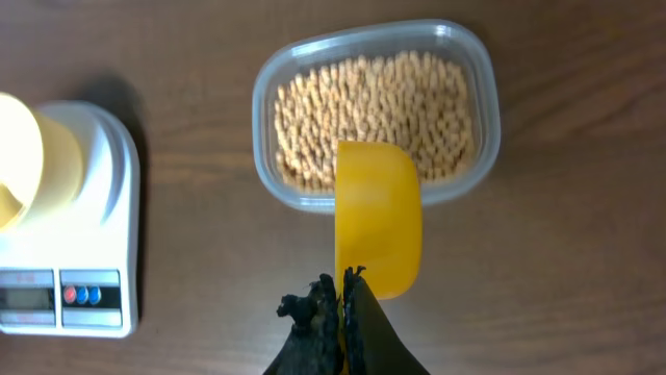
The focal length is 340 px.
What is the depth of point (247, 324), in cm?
29.3
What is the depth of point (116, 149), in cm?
30.7
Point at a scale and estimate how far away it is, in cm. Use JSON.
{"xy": [68, 253], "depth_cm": 31.2}
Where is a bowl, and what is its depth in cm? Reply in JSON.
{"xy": [438, 36], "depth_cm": 22.3}
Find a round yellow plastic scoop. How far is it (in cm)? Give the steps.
Location: (378, 193)
Endpoints: (335, 220), (420, 220)
Size in the image = 420 - 335 = 85 px
Actual size ≈ 3.0 cm
Distance from the camera = focal length · actual size / size in the image = 340 · 3.0 / 85 = 12.0 cm
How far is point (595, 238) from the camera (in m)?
0.246
